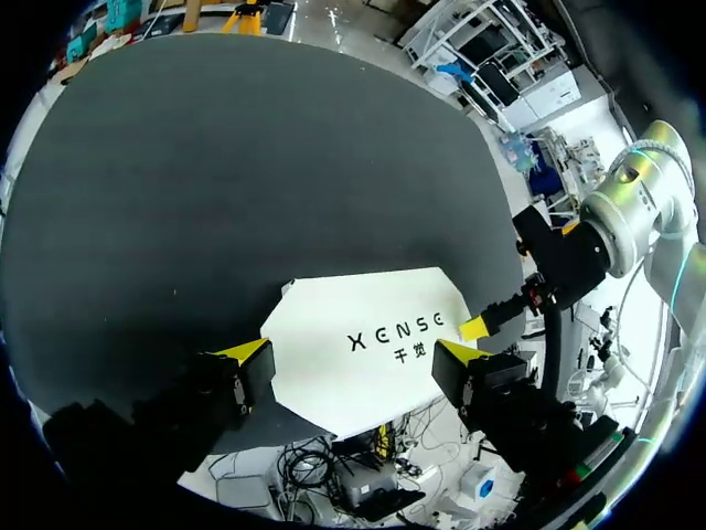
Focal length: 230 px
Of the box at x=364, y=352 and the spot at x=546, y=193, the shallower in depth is the box at x=364, y=352.
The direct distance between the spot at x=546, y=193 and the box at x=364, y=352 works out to 4562 millimetres.
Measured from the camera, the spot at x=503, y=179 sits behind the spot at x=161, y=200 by 2286 millimetres.
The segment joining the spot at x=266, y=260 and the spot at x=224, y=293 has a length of 56 millimetres.
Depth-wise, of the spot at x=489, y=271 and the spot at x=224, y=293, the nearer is the spot at x=224, y=293.
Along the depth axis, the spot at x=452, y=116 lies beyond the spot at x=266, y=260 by 298 millimetres.
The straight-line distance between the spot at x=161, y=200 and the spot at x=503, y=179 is 3287 millimetres.
